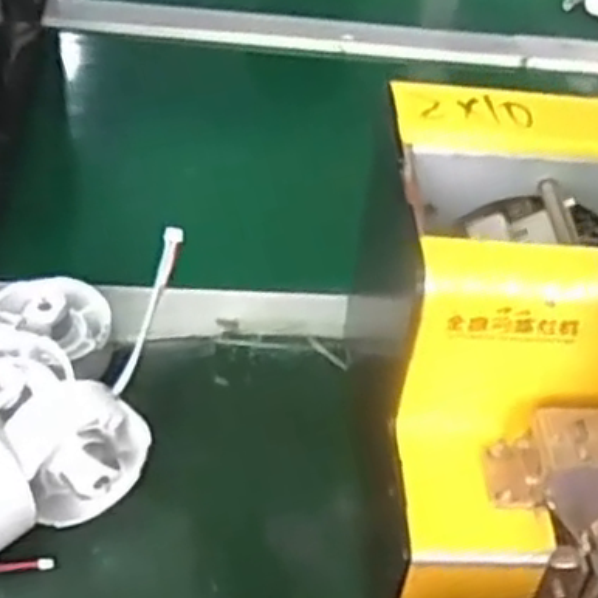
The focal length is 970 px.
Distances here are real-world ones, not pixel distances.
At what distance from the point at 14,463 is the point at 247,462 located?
0.324 ft

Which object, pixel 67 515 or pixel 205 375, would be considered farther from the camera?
pixel 205 375

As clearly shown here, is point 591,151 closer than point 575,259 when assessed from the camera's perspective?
No

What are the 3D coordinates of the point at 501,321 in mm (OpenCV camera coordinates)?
(65, 7, 307)

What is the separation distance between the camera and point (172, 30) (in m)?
0.758

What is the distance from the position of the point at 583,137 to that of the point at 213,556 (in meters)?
0.218

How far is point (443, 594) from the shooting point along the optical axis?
30.9 centimetres

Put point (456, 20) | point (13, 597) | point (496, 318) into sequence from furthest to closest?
point (456, 20) → point (13, 597) → point (496, 318)

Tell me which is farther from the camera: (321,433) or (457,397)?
(321,433)

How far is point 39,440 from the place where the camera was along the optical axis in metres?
0.371

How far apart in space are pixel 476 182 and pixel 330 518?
0.147 meters

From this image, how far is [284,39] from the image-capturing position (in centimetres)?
76.3

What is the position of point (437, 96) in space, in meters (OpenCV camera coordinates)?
(0.054, -0.078, 0.378)

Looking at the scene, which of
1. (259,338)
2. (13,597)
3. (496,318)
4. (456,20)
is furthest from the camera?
(456,20)

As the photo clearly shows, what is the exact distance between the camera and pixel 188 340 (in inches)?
18.36

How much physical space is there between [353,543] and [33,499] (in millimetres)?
123

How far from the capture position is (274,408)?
1.466 feet

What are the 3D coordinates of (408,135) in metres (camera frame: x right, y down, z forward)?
(0.041, -0.060, 0.361)

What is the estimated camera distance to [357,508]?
39.5cm

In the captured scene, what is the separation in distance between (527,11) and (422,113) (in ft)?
2.638

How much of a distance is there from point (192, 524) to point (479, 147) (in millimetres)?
185

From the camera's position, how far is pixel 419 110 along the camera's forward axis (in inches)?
14.54

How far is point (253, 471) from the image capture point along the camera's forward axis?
414 millimetres
